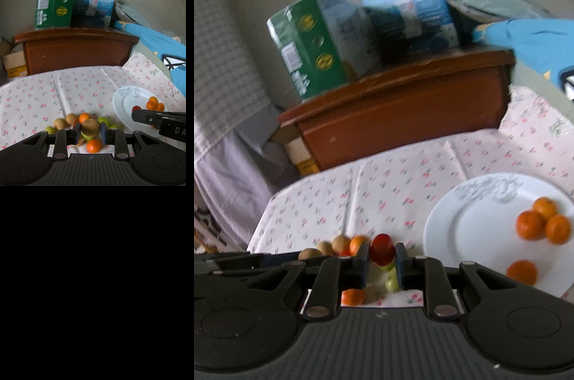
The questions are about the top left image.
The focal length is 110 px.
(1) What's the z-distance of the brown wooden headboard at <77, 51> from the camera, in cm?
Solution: 38.2 centimeters
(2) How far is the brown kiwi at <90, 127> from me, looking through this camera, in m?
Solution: 0.139 meters
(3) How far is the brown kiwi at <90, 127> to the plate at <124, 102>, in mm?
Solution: 207 millimeters
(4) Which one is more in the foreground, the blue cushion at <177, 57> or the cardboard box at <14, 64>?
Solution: the blue cushion
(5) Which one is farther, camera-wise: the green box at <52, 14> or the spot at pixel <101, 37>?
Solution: the spot at pixel <101, 37>
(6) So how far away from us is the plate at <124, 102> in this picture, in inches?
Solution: 12.6 inches
